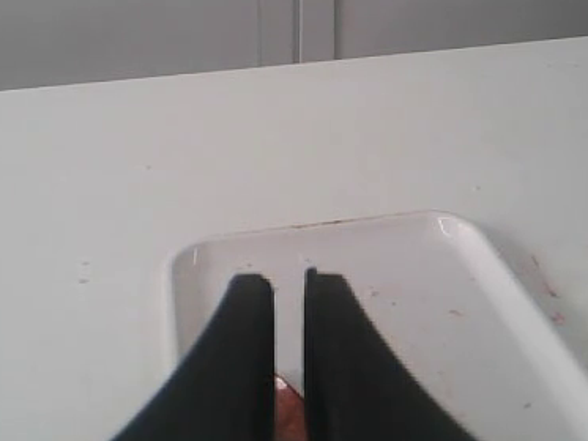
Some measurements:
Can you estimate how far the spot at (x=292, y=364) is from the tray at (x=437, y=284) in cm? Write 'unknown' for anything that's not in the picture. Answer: 11.0 cm
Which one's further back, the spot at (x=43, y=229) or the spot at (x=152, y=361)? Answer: the spot at (x=43, y=229)
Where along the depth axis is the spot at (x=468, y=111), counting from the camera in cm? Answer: 67.3 cm
